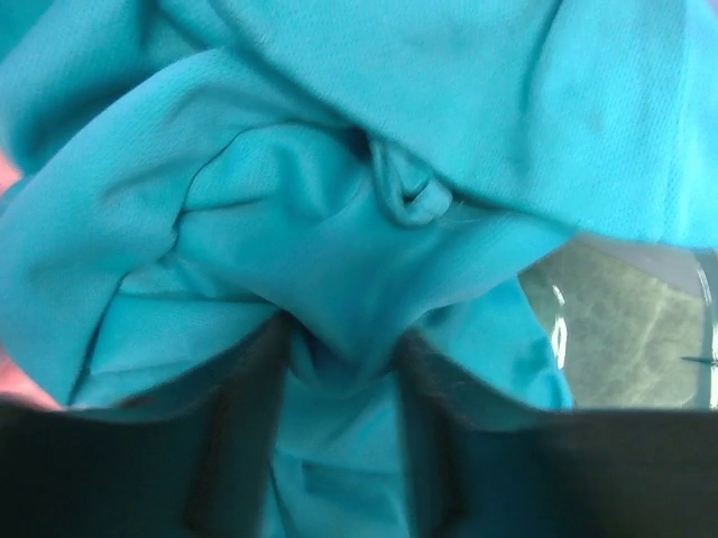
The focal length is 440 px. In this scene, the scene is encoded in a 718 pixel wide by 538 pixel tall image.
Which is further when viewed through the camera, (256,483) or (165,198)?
(165,198)

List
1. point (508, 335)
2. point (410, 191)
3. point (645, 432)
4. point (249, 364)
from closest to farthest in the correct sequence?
point (645, 432)
point (249, 364)
point (410, 191)
point (508, 335)

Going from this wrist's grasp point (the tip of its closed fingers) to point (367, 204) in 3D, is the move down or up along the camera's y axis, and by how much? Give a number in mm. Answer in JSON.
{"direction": "up", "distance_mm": 37}

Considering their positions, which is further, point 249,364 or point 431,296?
point 431,296

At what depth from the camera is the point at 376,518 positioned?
0.17 meters

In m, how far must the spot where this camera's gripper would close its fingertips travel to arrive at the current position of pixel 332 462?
0.06

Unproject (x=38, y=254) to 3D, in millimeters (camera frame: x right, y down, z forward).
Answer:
(-84, -4, 115)

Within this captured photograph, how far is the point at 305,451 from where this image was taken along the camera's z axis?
16.9cm

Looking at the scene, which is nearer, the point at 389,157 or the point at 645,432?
the point at 645,432

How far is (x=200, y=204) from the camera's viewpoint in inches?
5.09

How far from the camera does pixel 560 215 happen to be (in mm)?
113

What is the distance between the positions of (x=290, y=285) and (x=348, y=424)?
0.231ft

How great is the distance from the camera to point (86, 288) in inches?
5.12

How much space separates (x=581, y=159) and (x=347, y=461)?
136 millimetres

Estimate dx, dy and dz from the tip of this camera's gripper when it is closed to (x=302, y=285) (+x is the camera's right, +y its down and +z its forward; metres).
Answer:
(-0.010, -0.014, -0.020)

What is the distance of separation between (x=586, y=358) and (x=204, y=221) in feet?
0.85

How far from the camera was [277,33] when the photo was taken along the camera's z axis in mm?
97

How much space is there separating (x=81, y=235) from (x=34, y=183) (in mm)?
17

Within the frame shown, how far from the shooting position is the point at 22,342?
133 millimetres

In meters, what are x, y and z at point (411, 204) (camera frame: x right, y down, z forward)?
(0.015, -0.019, 0.123)

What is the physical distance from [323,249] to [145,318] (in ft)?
0.21

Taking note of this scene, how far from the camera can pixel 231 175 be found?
0.13 metres

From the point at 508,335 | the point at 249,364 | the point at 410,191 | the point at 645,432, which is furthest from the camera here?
the point at 508,335

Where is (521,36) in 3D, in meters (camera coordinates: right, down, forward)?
(0.040, -0.058, 0.106)

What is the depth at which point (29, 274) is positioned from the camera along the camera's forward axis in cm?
11.8

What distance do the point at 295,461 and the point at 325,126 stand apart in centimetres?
12.6

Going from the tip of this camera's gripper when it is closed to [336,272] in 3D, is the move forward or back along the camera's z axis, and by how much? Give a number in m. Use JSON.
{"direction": "back", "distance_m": 0.019}
